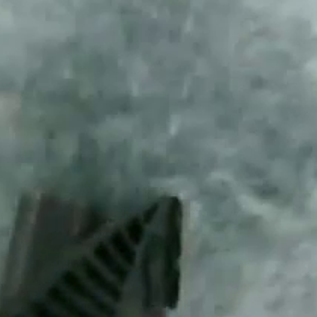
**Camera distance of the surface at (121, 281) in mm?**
110 mm or so.

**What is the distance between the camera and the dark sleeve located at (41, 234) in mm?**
I'd say 156 mm.

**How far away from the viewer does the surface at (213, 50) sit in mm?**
The camera is 171 mm from the surface at (213, 50).

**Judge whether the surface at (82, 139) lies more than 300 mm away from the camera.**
No.

